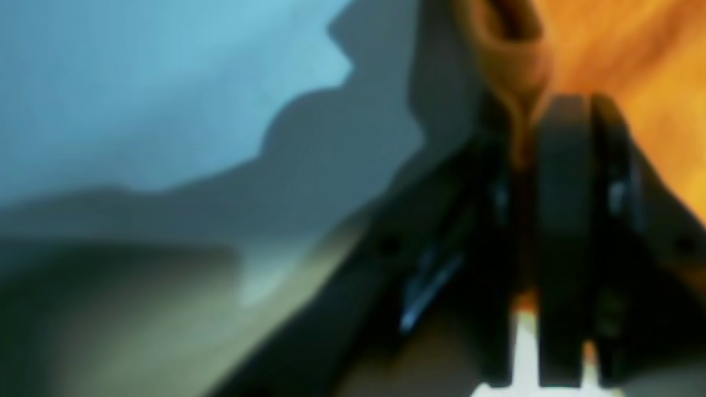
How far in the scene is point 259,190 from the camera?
109 millimetres

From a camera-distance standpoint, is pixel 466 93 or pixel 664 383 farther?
pixel 466 93

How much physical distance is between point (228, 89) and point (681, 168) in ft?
0.288

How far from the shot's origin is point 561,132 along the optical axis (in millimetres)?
101

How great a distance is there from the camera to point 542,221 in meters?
0.093

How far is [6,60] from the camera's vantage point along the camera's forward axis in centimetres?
9.7

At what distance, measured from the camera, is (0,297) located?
0.336 ft

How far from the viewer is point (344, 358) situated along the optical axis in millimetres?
73

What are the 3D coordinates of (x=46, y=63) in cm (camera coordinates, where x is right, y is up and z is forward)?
(-3.6, 1.7, 9.8)

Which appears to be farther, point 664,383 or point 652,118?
point 652,118

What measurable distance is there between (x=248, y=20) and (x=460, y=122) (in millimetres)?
36

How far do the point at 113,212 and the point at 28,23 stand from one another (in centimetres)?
2.6

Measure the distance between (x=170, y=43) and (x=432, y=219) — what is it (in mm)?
43

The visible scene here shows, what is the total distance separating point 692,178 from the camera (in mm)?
130

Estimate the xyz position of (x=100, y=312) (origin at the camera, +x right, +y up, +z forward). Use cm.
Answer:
(-3.2, -1.5, 10.6)

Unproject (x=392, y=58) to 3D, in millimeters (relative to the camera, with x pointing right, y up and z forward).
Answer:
(7, 22, 111)

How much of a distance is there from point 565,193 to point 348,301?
0.114 feet

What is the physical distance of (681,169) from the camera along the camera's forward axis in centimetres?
12.9

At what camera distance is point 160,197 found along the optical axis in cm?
10.5

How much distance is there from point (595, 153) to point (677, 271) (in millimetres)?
29

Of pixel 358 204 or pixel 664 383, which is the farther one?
pixel 358 204
